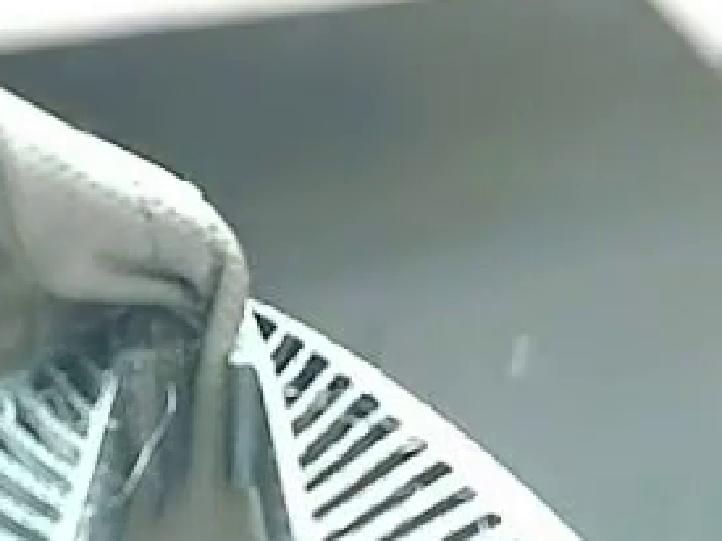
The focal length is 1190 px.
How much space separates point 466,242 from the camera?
493 millimetres

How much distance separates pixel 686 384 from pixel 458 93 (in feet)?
0.535

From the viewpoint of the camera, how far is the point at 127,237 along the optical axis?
124mm

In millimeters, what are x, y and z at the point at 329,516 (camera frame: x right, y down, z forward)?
(-3, 19, 98)

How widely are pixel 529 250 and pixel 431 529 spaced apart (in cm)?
40.6

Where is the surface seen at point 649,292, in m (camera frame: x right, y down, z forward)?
(0.115, 0.008, 0.499)

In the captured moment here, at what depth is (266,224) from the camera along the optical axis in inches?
18.72

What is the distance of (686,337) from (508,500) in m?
0.405

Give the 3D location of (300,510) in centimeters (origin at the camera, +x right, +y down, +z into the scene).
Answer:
(-0.5, 1.9, 9.9)

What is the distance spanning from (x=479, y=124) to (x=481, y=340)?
0.118 meters

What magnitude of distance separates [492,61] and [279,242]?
0.161 metres

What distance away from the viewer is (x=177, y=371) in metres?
0.125

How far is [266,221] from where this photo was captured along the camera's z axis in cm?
47.6

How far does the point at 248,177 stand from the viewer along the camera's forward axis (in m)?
0.488

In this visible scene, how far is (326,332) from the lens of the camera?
1.477 ft

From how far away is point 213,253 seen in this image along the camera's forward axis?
12.5 centimetres

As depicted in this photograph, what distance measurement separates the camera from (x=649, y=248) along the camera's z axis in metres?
0.513
